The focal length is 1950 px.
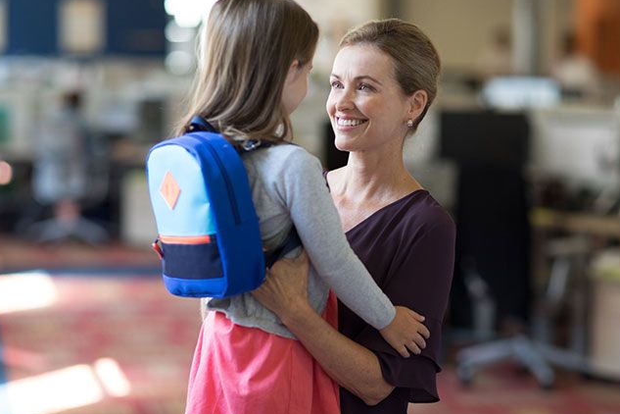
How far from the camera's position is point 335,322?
9.78 feet

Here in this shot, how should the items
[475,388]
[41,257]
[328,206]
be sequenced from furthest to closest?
[41,257] → [475,388] → [328,206]

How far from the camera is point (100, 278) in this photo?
15069 millimetres

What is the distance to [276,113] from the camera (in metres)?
2.79

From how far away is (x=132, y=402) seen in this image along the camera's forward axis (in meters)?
9.05

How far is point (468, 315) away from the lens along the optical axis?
11.4 meters

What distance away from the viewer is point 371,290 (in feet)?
9.12

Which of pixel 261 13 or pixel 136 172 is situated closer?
pixel 261 13

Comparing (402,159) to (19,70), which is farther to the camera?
(19,70)

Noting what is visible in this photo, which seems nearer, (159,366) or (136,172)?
(159,366)

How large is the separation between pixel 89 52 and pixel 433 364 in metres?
21.6

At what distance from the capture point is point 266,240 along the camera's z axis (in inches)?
111

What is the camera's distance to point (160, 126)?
18.9 metres

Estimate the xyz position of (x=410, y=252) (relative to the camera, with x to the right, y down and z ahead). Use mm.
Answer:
(151, 68, 2919)

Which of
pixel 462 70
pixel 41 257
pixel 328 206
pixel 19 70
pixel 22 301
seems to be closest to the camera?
pixel 328 206

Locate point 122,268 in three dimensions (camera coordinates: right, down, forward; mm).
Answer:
(-1528, 500, 15929)

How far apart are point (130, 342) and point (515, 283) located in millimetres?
2757

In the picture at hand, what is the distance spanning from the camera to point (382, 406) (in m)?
2.98

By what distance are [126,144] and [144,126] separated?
54cm

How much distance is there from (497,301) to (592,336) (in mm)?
802

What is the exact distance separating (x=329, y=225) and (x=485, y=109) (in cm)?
986

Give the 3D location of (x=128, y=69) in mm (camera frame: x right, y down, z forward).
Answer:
(-2151, -1634, 23160)

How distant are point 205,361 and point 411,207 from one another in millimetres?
395
